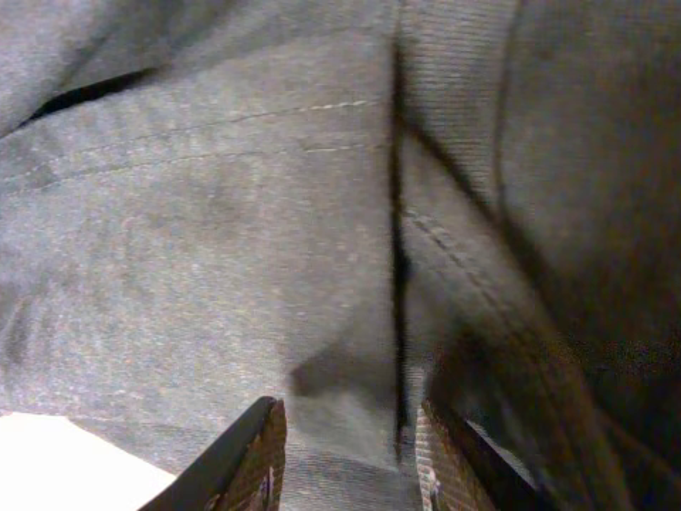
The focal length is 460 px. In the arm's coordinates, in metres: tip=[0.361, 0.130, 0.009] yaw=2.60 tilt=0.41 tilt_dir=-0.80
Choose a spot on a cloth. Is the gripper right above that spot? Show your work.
Cloth: at (348, 206)
Spot straight below the gripper: (355, 411)
Error right in the picture ≈ -0.005 m
Error up in the picture ≈ 0.043 m
Picture right, in the arm's axes = (cos(yaw), sin(yaw)) = (cos(2.60), sin(2.60)) = (-0.857, 0.516)
Picture up, in the arm's axes = (-sin(yaw), cos(yaw)) = (-0.516, -0.857)
Move = error right × picture right + error up × picture up = -0.005 × (-0.857, 0.516) + 0.043 × (-0.516, -0.857) = (-0.018, -0.039) m
Target = tip + move = (0.361, 0.130) + (-0.018, -0.039) = (0.343, 0.091) m
Distance to move = √((-0.018)² + (-0.039)²) = 0.043 m
Lined up (within 0.02 m)? 0.043 ≥ 0.02, so no
